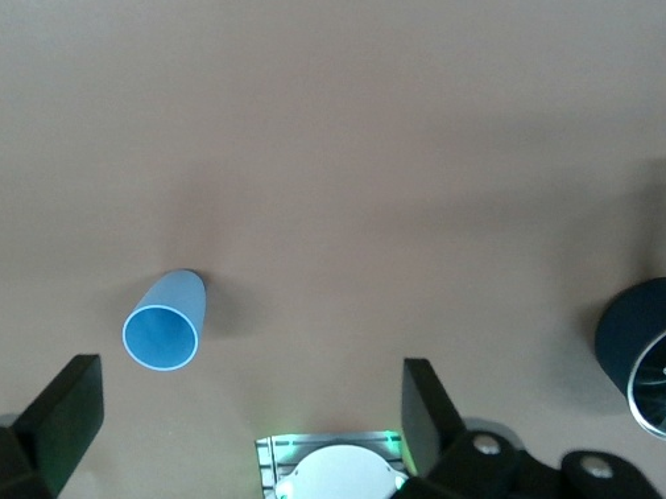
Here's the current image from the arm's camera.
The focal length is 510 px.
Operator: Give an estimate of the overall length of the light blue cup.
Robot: Roughly 0.112 metres
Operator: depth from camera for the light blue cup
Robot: Roughly 0.577 metres
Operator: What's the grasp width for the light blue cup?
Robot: Roughly 0.076 metres
